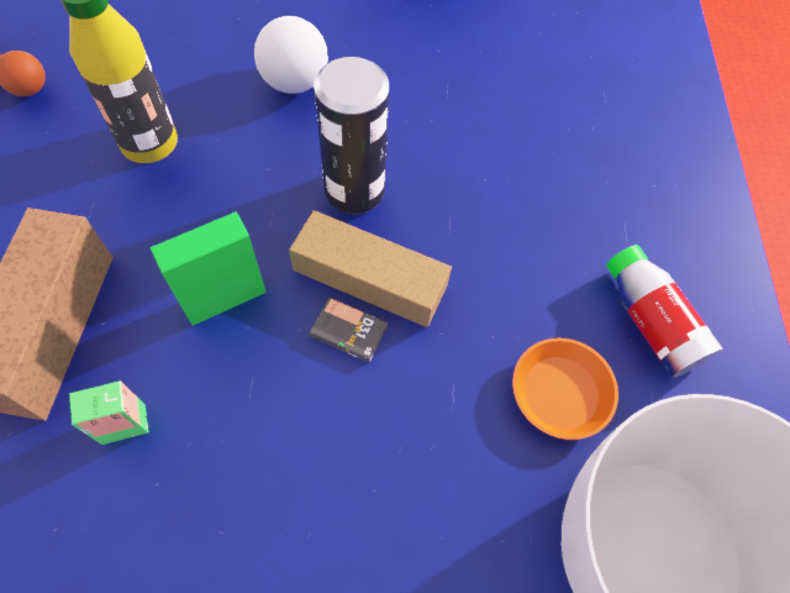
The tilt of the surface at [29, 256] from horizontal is 0 degrees.
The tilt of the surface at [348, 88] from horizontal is 0 degrees.
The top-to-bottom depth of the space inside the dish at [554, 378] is 1.2 cm.
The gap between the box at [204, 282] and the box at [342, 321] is 5.0 cm.
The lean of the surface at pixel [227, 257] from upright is 0 degrees.
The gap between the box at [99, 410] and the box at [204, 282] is 7.0 cm.
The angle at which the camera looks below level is 64 degrees.
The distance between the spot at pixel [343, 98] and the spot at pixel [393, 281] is 13.9 cm.
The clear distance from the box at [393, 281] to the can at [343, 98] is 2.6 cm.
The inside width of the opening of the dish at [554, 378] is 7.4 cm.
